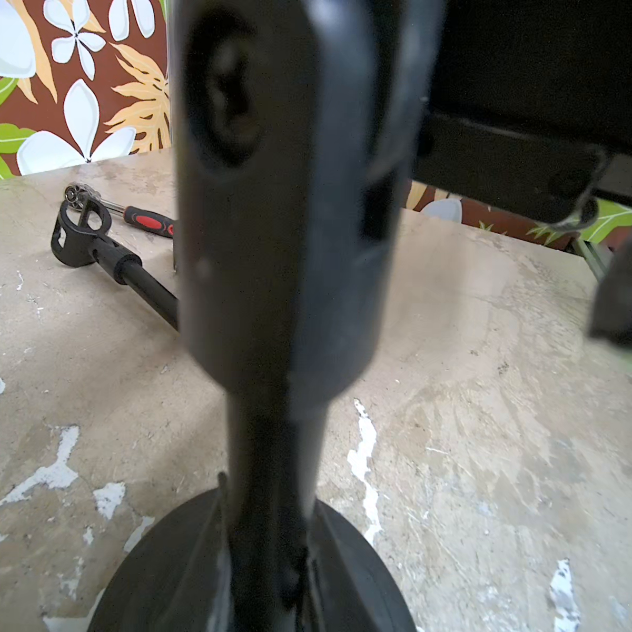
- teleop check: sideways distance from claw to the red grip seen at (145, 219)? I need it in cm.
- Left 13.1 centimeters
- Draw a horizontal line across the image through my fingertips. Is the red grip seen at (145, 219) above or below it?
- Above
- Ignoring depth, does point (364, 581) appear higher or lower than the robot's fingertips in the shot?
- Lower
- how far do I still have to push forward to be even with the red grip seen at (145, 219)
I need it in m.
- Around 0.311 meters
